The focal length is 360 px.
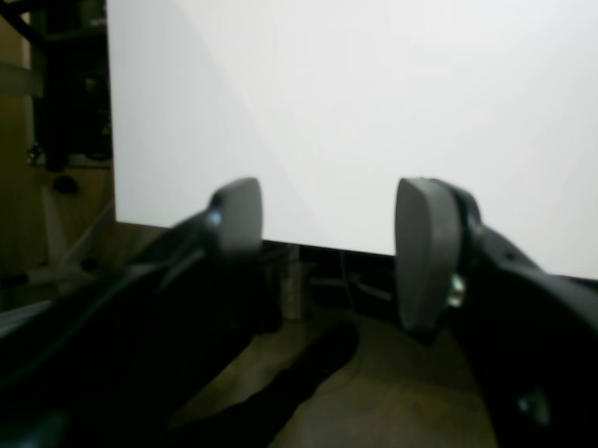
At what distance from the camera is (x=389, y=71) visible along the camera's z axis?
0.179 meters

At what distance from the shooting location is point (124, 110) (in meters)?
0.276

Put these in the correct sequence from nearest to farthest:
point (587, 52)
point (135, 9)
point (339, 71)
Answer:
point (587, 52)
point (339, 71)
point (135, 9)

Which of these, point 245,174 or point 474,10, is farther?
point 245,174

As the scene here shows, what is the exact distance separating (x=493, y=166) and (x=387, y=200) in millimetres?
53

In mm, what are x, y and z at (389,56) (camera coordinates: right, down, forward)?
(46, -85, 178)

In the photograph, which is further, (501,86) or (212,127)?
(212,127)

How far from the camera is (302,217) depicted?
0.693ft

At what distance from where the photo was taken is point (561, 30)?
140 millimetres

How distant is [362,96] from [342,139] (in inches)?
0.97

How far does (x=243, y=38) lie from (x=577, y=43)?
0.571ft

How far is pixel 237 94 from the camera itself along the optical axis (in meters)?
0.226

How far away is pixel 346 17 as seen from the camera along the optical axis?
0.187 metres

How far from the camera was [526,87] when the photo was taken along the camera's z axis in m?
0.148

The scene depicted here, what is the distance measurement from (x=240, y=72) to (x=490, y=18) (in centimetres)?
14.1

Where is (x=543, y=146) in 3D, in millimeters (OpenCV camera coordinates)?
(107, -34, 147)

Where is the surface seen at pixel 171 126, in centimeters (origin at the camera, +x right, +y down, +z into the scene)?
(-8.7, -6.8, 25.6)

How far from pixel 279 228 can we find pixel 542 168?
14.2cm

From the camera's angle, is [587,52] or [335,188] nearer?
[587,52]

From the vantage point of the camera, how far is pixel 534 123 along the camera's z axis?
5.82 inches

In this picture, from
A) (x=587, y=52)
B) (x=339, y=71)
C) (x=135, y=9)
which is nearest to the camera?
(x=587, y=52)

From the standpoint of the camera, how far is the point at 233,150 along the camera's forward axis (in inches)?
9.11

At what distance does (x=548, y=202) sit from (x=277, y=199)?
0.465 feet
